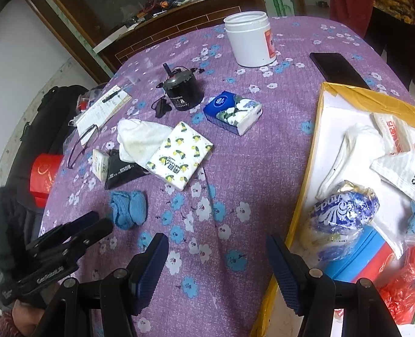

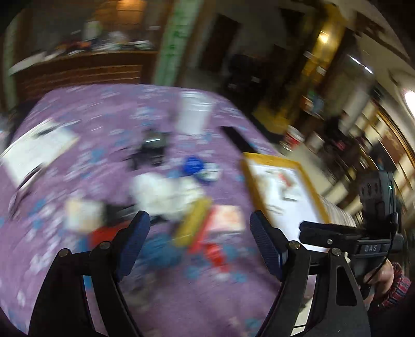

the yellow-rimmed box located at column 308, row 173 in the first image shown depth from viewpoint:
149 millimetres
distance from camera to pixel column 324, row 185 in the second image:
2141 millimetres
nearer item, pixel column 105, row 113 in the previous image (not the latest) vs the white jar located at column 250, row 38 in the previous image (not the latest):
the white jar located at column 250, row 38 in the previous image (not the latest)
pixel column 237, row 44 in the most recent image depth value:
3526 millimetres
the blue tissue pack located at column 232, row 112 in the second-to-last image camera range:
243 millimetres
